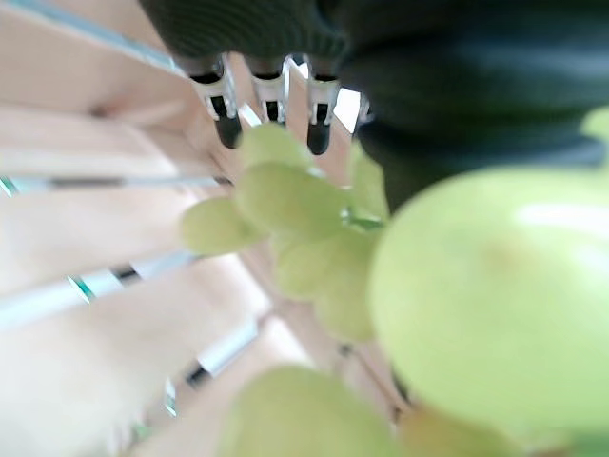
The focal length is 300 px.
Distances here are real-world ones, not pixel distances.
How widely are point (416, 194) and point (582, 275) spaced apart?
31mm

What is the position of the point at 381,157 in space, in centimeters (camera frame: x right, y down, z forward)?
(1.5, -1.9, 6.6)

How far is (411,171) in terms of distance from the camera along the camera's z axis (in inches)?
2.45

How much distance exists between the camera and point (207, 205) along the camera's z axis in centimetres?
8.8

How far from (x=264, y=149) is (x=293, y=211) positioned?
0.05m

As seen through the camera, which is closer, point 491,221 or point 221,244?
point 491,221

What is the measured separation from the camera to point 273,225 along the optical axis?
2.43 inches

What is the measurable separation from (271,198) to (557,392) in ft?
0.19

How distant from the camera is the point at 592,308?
4.2 cm

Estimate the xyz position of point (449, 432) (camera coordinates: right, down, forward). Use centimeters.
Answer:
(2.4, 3.3, 5.3)

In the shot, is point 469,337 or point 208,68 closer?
point 469,337

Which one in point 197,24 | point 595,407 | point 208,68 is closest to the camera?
point 595,407

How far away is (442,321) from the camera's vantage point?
1.90 inches

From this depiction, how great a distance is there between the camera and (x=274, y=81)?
0.14m

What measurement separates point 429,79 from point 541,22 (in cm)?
1.6

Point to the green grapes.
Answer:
(285, 200)

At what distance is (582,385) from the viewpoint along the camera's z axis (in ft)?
0.14

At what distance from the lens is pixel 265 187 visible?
61 millimetres
